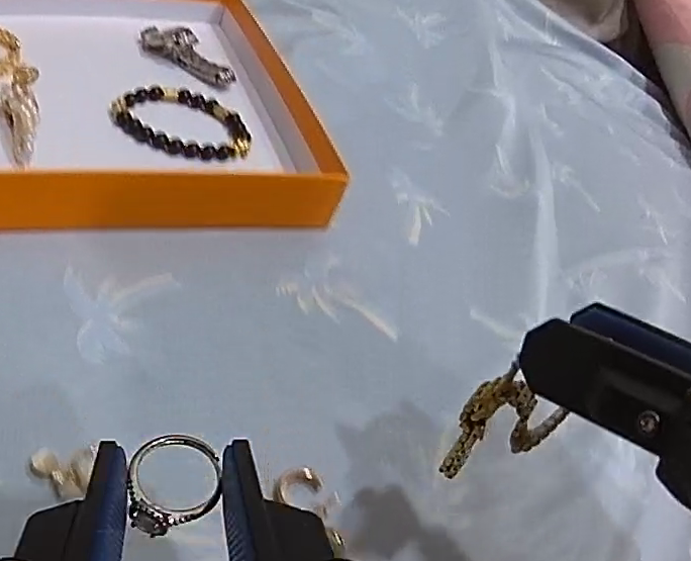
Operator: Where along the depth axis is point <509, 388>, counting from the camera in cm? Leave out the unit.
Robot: 16.5
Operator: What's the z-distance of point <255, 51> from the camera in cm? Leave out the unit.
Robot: 35.1
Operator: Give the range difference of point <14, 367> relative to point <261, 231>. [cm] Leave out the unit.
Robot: -9.1
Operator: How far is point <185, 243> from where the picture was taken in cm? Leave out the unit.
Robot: 25.1
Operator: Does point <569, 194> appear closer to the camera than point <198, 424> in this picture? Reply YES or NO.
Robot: NO
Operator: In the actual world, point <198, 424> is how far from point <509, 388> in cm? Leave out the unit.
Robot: 10.0
